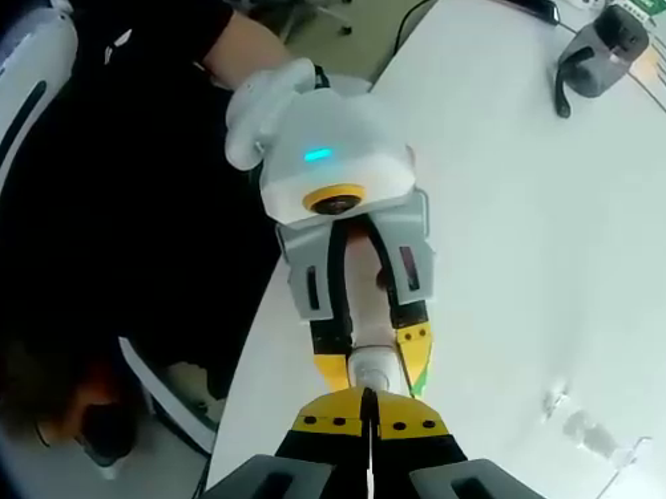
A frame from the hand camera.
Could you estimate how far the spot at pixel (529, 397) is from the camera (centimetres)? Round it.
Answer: Depth: 20 centimetres.
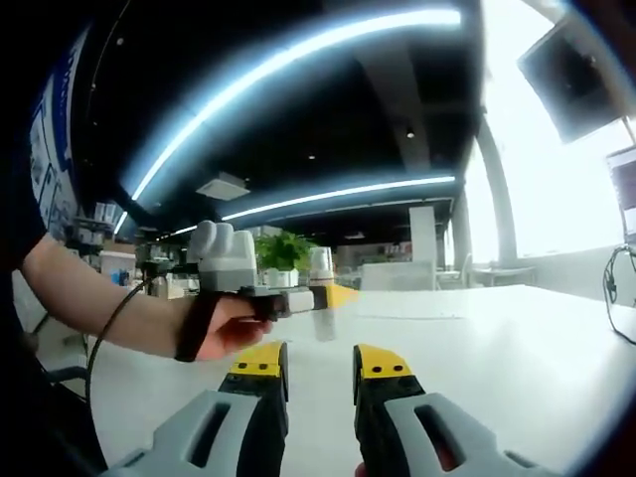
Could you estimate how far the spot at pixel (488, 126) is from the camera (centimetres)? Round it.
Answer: Depth: 166 centimetres.
